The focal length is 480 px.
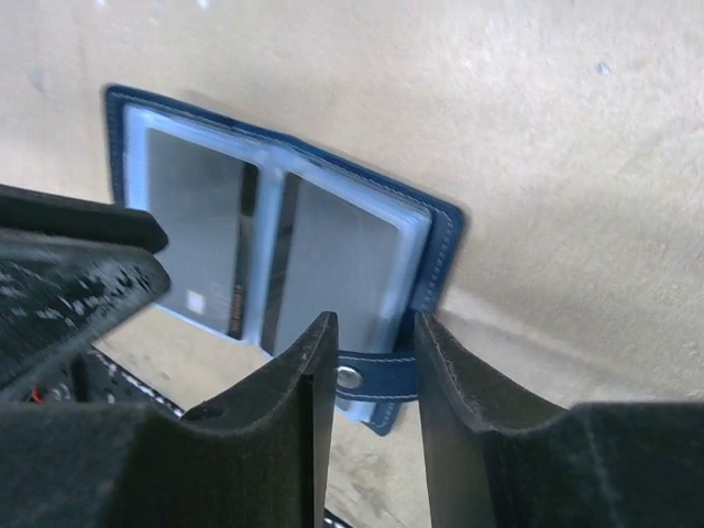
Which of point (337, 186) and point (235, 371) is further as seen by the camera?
point (235, 371)

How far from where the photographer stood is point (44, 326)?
11.4cm

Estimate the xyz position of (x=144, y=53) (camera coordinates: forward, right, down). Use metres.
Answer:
(0.222, -0.093, -0.095)

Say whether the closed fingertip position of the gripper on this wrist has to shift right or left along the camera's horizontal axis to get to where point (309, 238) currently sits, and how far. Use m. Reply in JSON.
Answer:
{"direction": "left", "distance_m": 0.023}

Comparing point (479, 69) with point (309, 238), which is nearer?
point (479, 69)

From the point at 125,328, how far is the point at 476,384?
28.5 centimetres

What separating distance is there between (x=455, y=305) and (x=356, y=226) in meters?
0.04

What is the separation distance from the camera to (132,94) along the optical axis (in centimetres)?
20.0

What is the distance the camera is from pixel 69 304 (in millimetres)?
115

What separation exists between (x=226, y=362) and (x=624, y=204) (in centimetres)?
20.8

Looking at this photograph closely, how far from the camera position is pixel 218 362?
0.27 metres

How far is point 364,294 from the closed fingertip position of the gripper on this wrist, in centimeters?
2.7

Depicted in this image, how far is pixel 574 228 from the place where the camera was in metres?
0.13

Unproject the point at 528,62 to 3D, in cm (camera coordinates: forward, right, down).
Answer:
(12.9, 4.9, -5.5)

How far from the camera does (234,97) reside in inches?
7.76

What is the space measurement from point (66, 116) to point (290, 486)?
28.0 centimetres

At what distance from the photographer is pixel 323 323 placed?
0.13 m

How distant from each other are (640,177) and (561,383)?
0.226 ft

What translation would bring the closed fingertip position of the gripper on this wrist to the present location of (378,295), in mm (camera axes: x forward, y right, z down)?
(22, 2, -6)

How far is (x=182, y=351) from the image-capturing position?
28.4cm

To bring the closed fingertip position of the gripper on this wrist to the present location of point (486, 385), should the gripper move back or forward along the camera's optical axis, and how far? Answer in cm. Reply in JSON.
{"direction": "back", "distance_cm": 6.4}

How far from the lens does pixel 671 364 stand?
0.425ft

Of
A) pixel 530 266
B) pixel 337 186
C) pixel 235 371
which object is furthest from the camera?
pixel 235 371

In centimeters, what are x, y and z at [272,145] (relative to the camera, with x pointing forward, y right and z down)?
(18.0, -2.9, -4.4)

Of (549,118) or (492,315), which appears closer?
(549,118)

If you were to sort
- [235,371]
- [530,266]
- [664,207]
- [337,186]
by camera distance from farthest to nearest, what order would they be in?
[235,371] > [337,186] > [530,266] > [664,207]

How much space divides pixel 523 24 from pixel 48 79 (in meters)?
0.26
